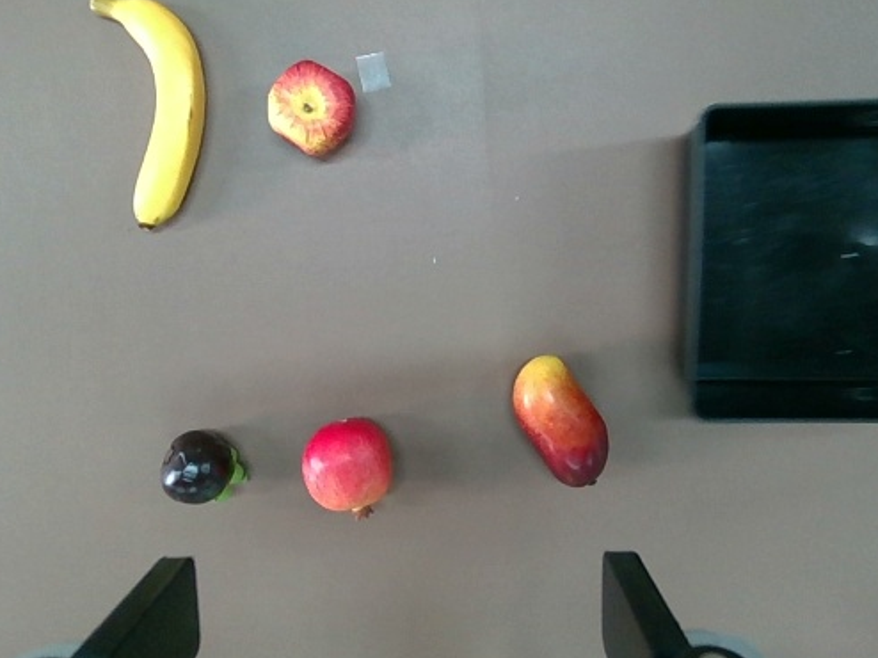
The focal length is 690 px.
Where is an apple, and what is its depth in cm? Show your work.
Pixel: (313, 109)
Opposite edges: (274, 82), (349, 132)
Size in the image = sqrt((349 - 274)^2 + (132 - 82)^2) = 90 px
Real size: about 6.8 cm
Depth = focal length * real size / size in the image = 690 * 6.8 / 90 = 52.1 cm
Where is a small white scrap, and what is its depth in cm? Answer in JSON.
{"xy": [372, 72], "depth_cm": 58.1}
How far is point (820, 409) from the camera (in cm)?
61.3
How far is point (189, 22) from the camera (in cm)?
57.1
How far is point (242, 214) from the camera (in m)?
0.60
